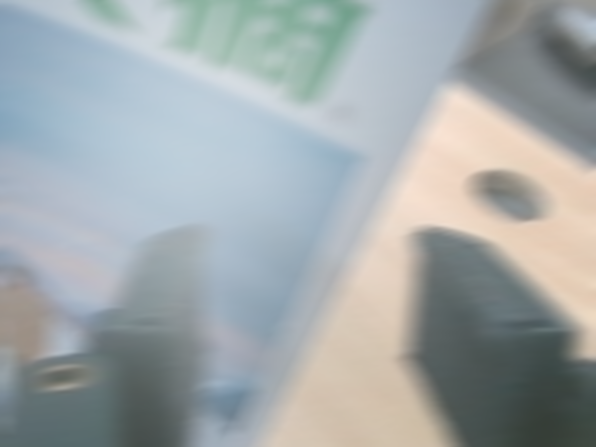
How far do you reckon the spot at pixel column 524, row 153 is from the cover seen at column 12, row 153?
Estimated: 0.400 metres.
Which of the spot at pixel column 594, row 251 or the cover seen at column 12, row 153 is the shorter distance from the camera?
Looks like the cover seen at column 12, row 153.
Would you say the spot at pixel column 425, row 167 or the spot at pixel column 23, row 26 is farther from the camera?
The spot at pixel column 425, row 167 is more distant.
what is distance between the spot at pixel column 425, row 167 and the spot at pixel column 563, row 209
It's about 0.096 metres.
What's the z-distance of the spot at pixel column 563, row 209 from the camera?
About 0.421 metres from the camera.
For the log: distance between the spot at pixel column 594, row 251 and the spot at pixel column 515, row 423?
0.360 metres
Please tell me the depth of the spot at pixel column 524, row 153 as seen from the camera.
Approximately 0.458 metres.
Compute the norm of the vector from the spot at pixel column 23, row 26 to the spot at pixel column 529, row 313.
Close to 0.099 metres.
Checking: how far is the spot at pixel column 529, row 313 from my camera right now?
0.077 metres or so.
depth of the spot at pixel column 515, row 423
Somewhere near 0.075 metres.
